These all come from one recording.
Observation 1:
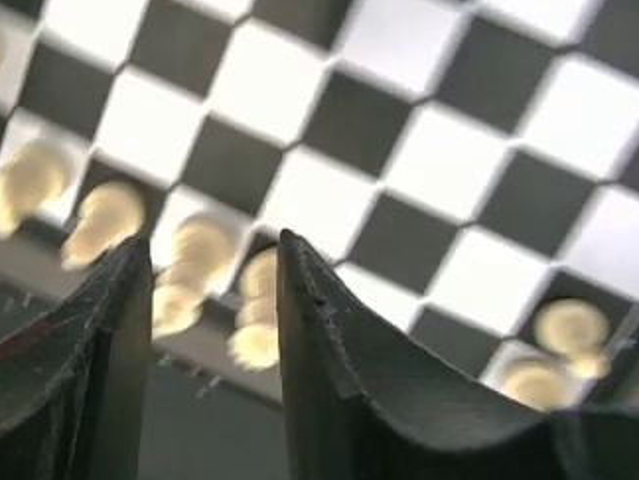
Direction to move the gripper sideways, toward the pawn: left.
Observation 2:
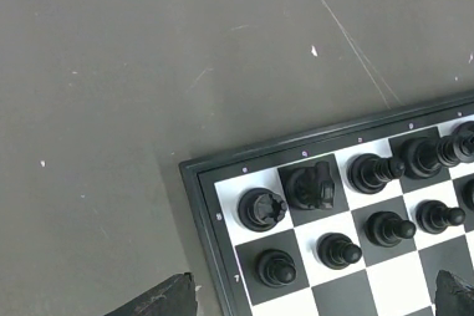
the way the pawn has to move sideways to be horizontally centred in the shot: left.
